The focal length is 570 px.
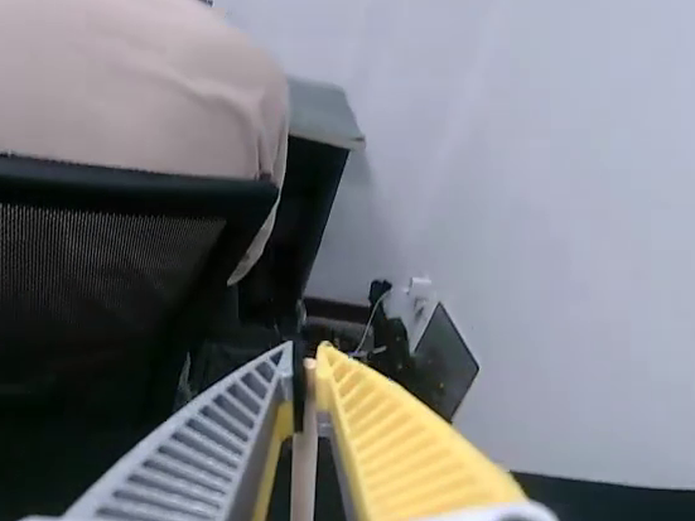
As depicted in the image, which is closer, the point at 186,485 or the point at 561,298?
the point at 186,485

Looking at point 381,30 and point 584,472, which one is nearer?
point 584,472

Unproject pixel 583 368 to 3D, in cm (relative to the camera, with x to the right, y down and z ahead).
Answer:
(46.6, 21.4, 115.3)

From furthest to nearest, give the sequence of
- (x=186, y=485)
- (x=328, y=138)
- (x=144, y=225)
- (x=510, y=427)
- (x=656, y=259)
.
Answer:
(x=328, y=138) > (x=510, y=427) > (x=656, y=259) > (x=144, y=225) > (x=186, y=485)

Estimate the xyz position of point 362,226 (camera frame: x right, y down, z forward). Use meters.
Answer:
(0.052, -0.118, 1.976)

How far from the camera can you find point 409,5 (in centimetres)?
164.0

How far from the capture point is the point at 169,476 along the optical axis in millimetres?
86

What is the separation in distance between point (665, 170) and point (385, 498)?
1.090m

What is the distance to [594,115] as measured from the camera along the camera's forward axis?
1.191m

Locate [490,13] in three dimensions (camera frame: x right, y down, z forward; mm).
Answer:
(397, -690, 1609)

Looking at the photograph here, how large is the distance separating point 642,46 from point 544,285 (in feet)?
1.685

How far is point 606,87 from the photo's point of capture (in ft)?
3.817

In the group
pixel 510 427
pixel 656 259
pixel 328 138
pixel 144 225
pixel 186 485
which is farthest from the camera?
pixel 328 138

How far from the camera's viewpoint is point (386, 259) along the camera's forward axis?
201.5 cm

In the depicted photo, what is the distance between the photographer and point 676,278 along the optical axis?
97.0cm

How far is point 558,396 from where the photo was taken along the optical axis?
1.205m

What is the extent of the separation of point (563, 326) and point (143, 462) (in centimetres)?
123.6

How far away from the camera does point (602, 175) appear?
1155 mm

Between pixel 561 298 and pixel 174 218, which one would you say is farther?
pixel 561 298

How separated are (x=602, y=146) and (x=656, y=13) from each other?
0.253 metres

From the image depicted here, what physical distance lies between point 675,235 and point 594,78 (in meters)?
0.401

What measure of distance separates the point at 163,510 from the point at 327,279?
2.017m

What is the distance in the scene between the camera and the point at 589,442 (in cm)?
110.7
